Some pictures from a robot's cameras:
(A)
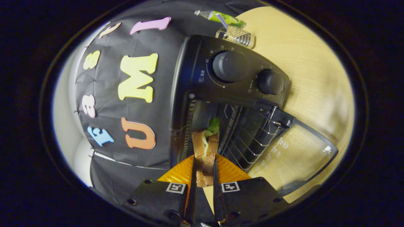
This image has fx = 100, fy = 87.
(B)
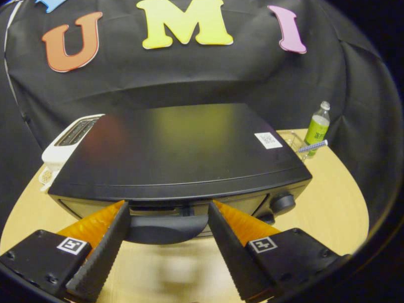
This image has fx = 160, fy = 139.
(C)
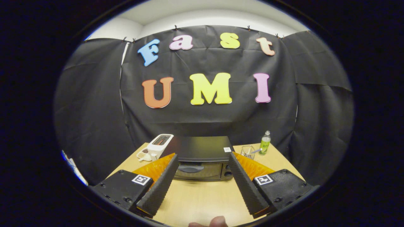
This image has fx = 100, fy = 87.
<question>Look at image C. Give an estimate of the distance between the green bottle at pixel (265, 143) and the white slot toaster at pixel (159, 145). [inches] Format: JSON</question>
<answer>{"result_in": 25.8}</answer>
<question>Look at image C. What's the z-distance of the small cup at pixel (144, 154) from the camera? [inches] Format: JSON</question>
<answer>{"result_in": 23.6}</answer>
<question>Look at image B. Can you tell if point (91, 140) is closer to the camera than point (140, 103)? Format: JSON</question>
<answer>{"result": true}</answer>
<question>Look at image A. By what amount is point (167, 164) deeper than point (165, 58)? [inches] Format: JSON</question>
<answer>{"result_in": 11.5}</answer>
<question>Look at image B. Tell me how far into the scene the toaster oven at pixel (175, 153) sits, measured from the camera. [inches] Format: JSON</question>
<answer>{"result_in": 7.9}</answer>
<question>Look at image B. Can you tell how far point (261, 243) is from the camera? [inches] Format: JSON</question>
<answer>{"result_in": 2.9}</answer>
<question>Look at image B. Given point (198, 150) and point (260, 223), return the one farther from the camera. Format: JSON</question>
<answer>{"result": "point (198, 150)"}</answer>
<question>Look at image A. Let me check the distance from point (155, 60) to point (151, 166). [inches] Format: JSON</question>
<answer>{"result_in": 42.0}</answer>
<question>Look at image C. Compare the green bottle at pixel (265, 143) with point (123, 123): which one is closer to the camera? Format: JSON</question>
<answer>{"result": "green bottle at pixel (265, 143)"}</answer>
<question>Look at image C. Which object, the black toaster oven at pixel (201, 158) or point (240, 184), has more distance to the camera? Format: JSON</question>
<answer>{"result": "black toaster oven at pixel (201, 158)"}</answer>
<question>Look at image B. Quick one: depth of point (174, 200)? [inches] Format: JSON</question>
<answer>{"result_in": 5.7}</answer>
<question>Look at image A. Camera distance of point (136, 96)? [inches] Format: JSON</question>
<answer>{"result_in": 22.1}</answer>
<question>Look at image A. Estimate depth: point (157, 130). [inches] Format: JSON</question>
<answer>{"result_in": 26.5}</answer>
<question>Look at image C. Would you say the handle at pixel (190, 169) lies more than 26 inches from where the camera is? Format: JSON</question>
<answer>{"result": false}</answer>
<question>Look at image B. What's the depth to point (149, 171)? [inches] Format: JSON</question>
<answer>{"result_in": 6.8}</answer>
